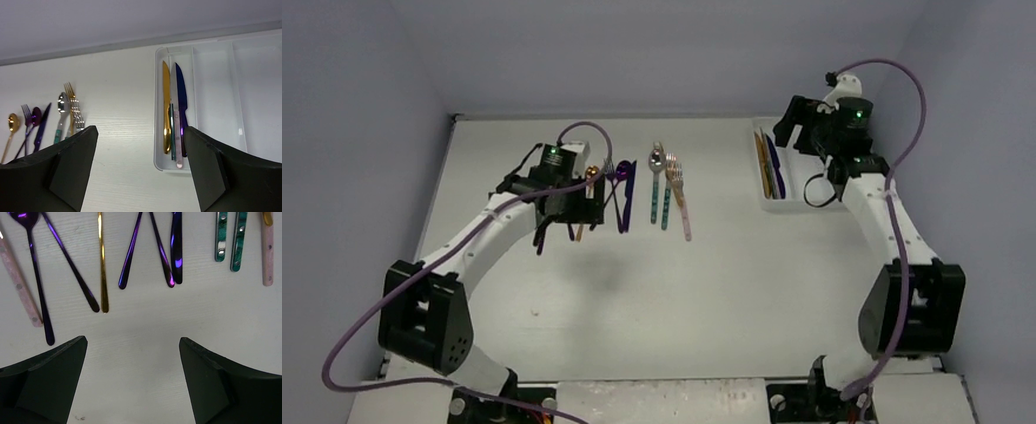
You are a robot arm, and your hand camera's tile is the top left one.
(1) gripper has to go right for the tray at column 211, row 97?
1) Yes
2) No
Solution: 1
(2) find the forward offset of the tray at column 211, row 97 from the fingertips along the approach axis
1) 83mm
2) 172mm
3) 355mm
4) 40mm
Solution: 2
